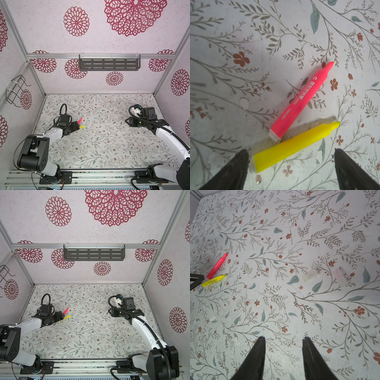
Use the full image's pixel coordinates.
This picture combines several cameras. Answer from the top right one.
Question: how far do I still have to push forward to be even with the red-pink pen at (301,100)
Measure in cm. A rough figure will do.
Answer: Only counting the approach direction, the red-pink pen at (301,100) is forward of the fingertip plane by 4 centimeters.

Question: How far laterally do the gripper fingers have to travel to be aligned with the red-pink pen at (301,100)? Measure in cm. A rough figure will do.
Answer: Laterally, the red-pink pen at (301,100) lies away from the gripper tips by 1 centimeter to the right.

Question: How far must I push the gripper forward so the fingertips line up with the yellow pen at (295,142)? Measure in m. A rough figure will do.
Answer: The approach depth from the fingertips to the yellow pen at (295,142) is about 0.02 meters.

